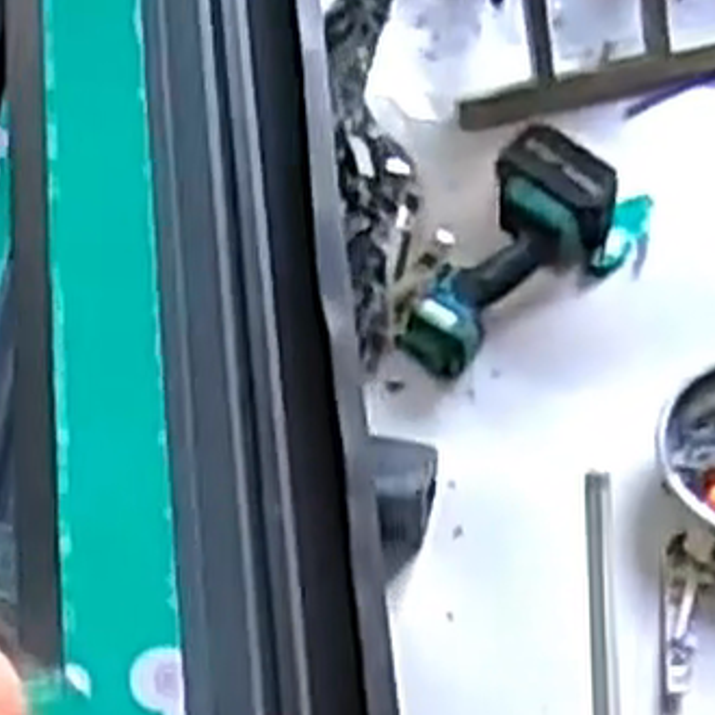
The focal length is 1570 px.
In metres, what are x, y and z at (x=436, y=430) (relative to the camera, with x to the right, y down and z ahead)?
(0.077, 0.071, 1.530)

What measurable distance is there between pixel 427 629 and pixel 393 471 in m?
0.156

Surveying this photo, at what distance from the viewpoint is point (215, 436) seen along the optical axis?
0.983 ft

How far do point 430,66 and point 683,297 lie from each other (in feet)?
1.239

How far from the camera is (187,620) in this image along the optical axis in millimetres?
278

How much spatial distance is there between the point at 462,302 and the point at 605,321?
5.72 inches

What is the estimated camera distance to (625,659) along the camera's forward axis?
140.8 cm

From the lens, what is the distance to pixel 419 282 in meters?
1.444

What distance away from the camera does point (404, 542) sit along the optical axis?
4.633 ft

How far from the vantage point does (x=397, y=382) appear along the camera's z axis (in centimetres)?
157.7

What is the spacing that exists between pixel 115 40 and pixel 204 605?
12.6 centimetres

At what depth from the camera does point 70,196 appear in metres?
0.318

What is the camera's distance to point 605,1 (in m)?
1.715

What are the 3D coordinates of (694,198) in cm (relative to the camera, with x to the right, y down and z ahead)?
(34.8, -16.3, 163.7)

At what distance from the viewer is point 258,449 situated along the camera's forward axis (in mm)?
319

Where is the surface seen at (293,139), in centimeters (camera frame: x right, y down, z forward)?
(-1.5, -5.3, 39.2)
